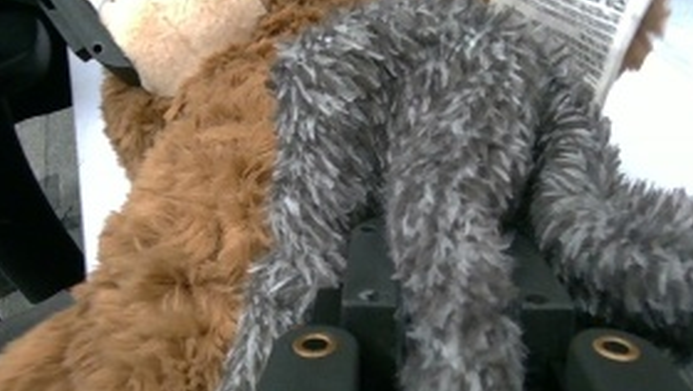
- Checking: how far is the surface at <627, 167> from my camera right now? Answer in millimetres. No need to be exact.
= 222
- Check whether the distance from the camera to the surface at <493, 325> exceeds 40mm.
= Yes.
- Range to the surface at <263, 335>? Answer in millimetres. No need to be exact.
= 93
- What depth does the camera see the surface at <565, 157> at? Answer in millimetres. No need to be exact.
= 101
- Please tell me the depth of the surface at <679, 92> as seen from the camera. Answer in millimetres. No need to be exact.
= 238
